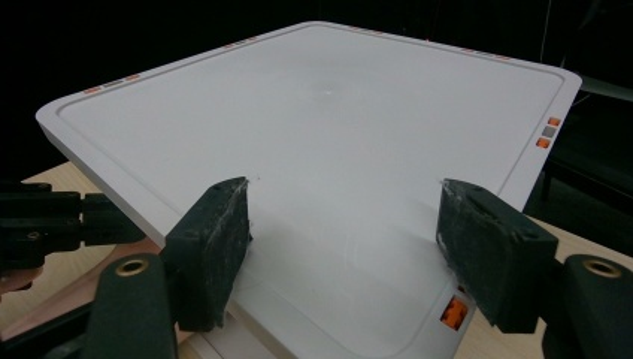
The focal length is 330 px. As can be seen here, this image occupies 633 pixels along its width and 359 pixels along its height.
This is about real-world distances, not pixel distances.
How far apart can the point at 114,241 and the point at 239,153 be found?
0.423ft

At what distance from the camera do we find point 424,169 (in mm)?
158

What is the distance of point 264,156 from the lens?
0.168 metres

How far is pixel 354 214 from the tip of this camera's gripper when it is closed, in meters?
0.014

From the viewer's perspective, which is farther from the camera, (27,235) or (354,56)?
(354,56)

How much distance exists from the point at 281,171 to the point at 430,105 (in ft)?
0.374

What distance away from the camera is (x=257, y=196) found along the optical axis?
13.5 cm

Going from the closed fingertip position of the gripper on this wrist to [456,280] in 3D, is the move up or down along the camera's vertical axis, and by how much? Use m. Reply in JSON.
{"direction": "down", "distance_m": 0.022}

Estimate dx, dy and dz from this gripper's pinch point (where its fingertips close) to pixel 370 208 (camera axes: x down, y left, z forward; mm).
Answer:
(5, -13, 14)

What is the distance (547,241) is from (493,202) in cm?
1.9

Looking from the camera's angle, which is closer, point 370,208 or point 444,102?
point 370,208

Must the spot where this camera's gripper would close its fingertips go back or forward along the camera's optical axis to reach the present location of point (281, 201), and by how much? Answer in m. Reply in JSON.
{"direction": "forward", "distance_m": 0.020}

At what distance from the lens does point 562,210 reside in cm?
126.6

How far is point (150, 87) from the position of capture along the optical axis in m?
0.231

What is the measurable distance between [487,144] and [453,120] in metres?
0.029

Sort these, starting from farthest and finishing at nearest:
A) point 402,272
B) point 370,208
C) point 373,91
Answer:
point 373,91 > point 370,208 > point 402,272

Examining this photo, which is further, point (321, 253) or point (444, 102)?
point (444, 102)

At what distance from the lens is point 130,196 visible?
0.413 feet

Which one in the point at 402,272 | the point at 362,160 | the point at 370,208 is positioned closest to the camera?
the point at 402,272

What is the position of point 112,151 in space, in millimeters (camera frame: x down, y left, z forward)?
(-14, 107, 169)

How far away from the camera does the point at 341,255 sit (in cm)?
10.1

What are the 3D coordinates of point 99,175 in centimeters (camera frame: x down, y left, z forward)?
(-0.1, 9.6, 14.2)

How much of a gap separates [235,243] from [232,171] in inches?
2.96

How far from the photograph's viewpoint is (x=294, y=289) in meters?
0.091

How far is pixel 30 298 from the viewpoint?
27.8 cm

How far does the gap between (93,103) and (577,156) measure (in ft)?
3.336

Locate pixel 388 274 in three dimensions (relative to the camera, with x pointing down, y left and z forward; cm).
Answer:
(2.8, -2.1, 9.5)
